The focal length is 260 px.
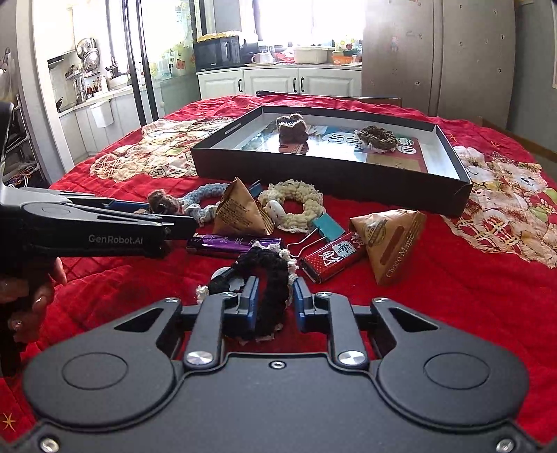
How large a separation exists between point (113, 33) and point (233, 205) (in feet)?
13.236

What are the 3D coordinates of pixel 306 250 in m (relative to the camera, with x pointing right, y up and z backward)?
(0.023, -0.024, -0.202)

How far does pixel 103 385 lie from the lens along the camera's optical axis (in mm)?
38

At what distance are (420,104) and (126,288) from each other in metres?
1.496

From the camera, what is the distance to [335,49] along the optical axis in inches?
64.01

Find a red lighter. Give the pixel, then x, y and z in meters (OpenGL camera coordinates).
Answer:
[330,259], at (0.039, -0.029, -0.184)

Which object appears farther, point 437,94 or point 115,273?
point 437,94

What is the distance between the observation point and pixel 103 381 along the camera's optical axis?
0.128 ft

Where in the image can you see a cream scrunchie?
[296,204]

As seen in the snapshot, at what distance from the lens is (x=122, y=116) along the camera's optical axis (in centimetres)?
224.1

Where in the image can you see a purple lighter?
(233, 245)

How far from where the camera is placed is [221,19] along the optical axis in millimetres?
1863

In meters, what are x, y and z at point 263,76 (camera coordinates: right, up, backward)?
(-0.103, 1.079, -1.751)

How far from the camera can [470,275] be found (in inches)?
6.44

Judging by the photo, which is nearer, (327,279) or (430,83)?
(327,279)

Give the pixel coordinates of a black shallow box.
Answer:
[313, 170]

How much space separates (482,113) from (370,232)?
1.477 m

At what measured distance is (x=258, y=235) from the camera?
0.679 feet

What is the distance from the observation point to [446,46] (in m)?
0.900

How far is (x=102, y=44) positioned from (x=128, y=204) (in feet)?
13.592

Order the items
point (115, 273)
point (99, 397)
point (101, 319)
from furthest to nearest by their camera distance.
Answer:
1. point (115, 273)
2. point (101, 319)
3. point (99, 397)
